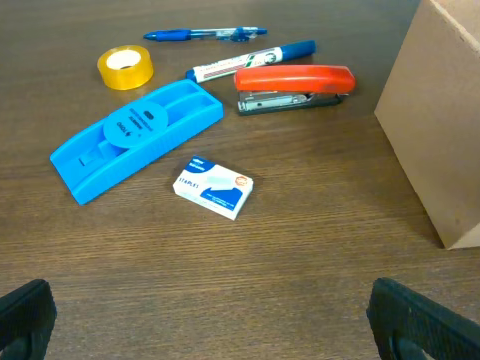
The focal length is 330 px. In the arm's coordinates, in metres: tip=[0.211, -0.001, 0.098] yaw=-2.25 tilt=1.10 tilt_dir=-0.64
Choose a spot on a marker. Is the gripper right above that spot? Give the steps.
Marker: at (273, 55)
Where the gripper would land: (229, 355)
Offset right in the image ≈ 0.051 m
Offset up in the image ≈ 0.268 m
Image right, in the arm's axes = (cos(yaw), sin(yaw)) = (cos(-2.25), sin(-2.25)) = (-0.628, -0.778)
Image up, in the arm's axes = (-sin(yaw), cos(yaw)) = (0.778, -0.628)
Move = offset right × image right + offset up × image up = 0.051 × (-0.628, -0.778) + 0.268 × (0.778, -0.628) = (0.176, -0.208) m
New position = tip + move = (0.211, -0.001) + (0.176, -0.208) = (0.387, -0.209) m
Distance to move = √(0.176² + (-0.208)²) = 0.272 m
Lined up (within 0.02 m)? 0.272 ≥ 0.02, so no
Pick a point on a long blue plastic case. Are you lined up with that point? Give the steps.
Long blue plastic case: at (107, 153)
Where the gripper would land: (229, 355)
Offset right in the image ≈ -0.092 m
Offset up in the image ≈ 0.139 m
Image right, in the arm's axes = (cos(yaw), sin(yaw)) = (cos(-2.25), sin(-2.25)) = (-0.628, -0.778)
Image up, in the arm's axes = (-sin(yaw), cos(yaw)) = (0.778, -0.628)
Move = offset right × image right + offset up × image up = -0.092 × (-0.628, -0.778) + 0.139 × (0.778, -0.628) = (0.166, -0.016) m
New position = tip + move = (0.211, -0.001) + (0.166, -0.016) = (0.377, -0.017) m
Distance to move = √(0.166² + (-0.016)²) = 0.167 m
Lined up (within 0.02 m)? 0.167 ≥ 0.02, so no
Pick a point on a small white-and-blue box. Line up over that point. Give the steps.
Small white-and-blue box: at (209, 184)
Where the gripper would land: (229, 355)
Offset right in the image ≈ -0.011 m
Offset up in the image ≈ 0.108 m
Image right, in the arm's axes = (cos(yaw), sin(yaw)) = (cos(-2.25), sin(-2.25)) = (-0.628, -0.778)
Image up, in the arm's axes = (-sin(yaw), cos(yaw)) = (0.778, -0.628)
Move = offset right × image right + offset up × image up = -0.011 × (-0.628, -0.778) + 0.108 × (0.778, -0.628) = (0.091, -0.059) m
New position = tip + move = (0.211, -0.001) + (0.091, -0.059) = (0.302, -0.060) m
Distance to move = √(0.091² + (-0.059)²) = 0.108 m
Already lined up (within 0.02 m)? 0.108 ≥ 0.02, so no
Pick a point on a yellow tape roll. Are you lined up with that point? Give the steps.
Yellow tape roll: at (125, 64)
Where the gripper would land: (229, 355)
Offset right in the image ≈ -0.102 m
Offset up in the image ≈ 0.268 m
Image right, in the arm's axes = (cos(yaw), sin(yaw)) = (cos(-2.25), sin(-2.25)) = (-0.628, -0.778)
Image up, in the arm's axes = (-sin(yaw), cos(yaw)) = (0.778, -0.628)
Move = offset right × image right + offset up × image up = -0.102 × (-0.628, -0.778) + 0.268 × (0.778, -0.628) = (0.273, -0.089) m
New position = tip + move = (0.211, -0.001) + (0.273, -0.089) = (0.484, -0.090) m
Distance to move = √(0.273² + (-0.089)²) = 0.287 m
Lined up (within 0.02 m)? 0.287 ≥ 0.02, so no
